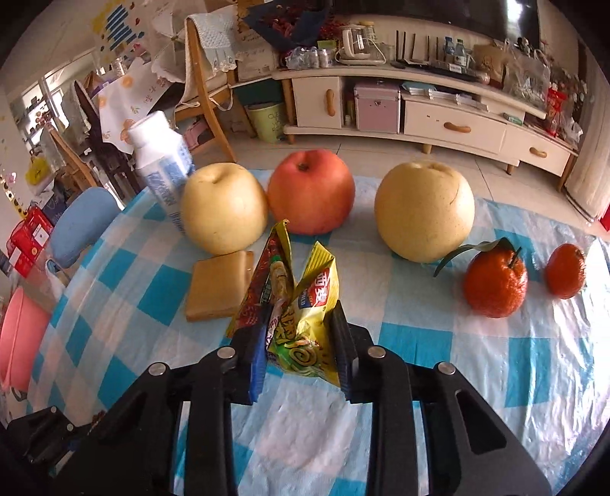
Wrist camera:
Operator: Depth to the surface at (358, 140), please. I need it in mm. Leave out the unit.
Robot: 1173
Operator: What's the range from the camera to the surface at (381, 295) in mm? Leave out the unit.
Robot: 164
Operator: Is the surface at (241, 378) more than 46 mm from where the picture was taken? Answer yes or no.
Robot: Yes
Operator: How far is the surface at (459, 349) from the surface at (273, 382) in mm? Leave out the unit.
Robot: 132
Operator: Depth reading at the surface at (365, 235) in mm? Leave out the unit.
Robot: 202
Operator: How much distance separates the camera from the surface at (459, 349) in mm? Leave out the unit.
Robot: 125
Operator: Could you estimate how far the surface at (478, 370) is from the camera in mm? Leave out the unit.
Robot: 111
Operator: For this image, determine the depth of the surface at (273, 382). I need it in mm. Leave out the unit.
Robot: 138
